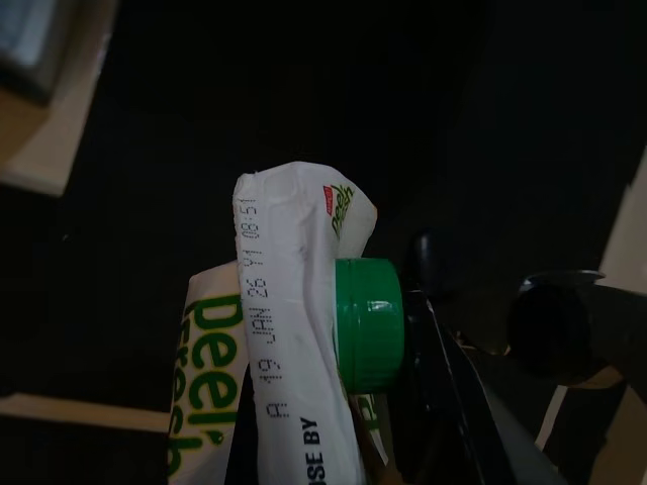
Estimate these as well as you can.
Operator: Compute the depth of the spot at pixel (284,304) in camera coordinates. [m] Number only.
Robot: 0.069
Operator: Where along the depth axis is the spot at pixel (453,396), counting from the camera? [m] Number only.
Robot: 0.065
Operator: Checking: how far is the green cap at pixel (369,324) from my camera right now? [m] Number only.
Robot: 0.072
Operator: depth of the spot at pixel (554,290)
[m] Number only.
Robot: 0.376
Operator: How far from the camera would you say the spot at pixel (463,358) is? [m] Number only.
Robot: 0.071
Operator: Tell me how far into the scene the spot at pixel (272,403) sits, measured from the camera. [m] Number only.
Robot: 0.063
